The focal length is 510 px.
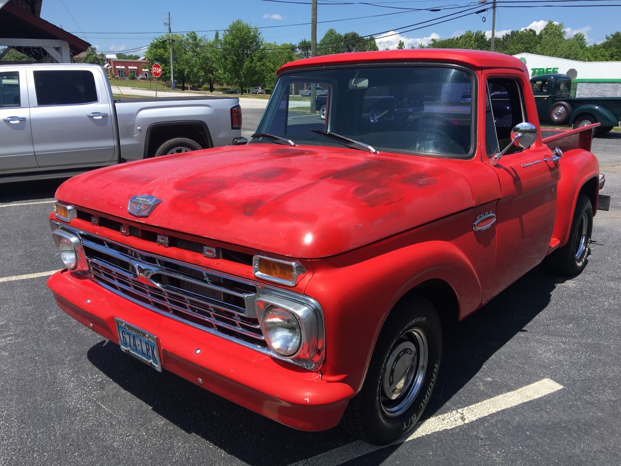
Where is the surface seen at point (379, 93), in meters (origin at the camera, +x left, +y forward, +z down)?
(-0.45, 3.30, -0.89)

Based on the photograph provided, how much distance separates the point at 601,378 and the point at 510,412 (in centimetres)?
80

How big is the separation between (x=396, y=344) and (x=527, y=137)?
1.54 meters

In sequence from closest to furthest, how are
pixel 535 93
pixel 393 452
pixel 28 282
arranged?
1. pixel 393 452
2. pixel 28 282
3. pixel 535 93

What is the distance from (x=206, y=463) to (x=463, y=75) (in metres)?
2.60

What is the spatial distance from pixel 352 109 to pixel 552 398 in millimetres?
2184

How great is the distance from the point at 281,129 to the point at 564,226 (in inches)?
96.9

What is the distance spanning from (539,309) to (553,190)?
1067mm

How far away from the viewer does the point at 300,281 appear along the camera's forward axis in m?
2.02

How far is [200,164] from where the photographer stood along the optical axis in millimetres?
3104

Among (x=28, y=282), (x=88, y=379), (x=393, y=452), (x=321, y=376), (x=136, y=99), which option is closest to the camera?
(x=321, y=376)

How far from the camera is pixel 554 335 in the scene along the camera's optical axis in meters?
3.82

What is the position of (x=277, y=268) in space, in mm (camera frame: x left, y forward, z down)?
(132, 2059, 142)

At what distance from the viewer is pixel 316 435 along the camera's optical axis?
2.71 meters

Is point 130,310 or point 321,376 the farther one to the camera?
point 130,310

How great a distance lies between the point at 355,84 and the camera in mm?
3459

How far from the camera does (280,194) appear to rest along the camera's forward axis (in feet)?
7.76

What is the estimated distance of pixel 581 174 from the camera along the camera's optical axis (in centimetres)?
439

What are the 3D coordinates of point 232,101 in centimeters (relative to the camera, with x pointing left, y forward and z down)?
(132, 873, -224)

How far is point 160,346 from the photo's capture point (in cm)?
238

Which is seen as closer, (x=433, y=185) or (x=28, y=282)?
(x=433, y=185)

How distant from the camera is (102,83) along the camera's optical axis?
802 cm

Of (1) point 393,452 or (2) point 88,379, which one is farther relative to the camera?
(2) point 88,379
